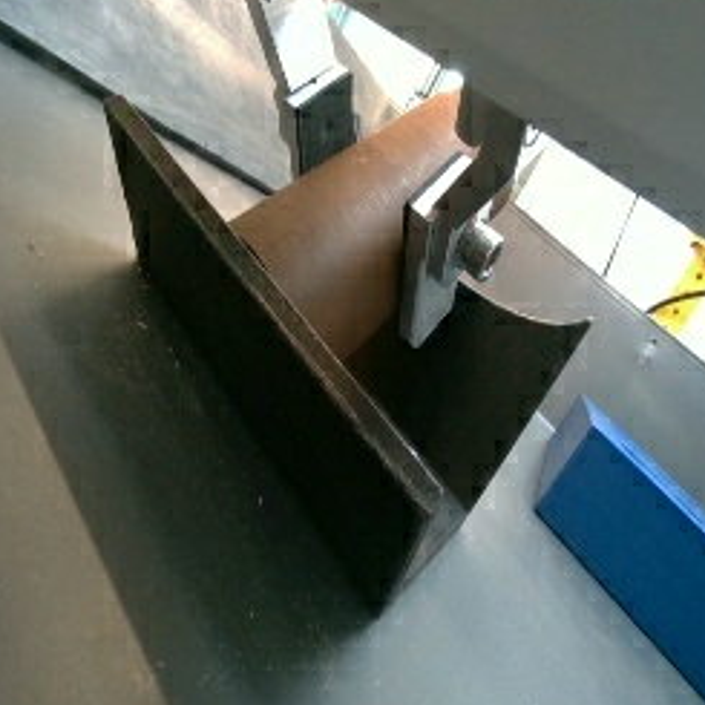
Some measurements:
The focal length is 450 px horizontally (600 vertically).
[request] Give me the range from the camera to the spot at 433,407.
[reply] I'd estimate 17.8 cm.
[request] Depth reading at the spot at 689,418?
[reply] Depth: 49.4 cm.
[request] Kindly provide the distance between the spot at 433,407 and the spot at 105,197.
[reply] About 14.2 cm.
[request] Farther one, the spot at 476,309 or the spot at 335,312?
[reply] The spot at 476,309 is deeper.
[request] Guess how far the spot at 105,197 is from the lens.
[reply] 17.3 cm or so.
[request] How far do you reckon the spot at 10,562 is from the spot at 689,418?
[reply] Roughly 60.2 cm.
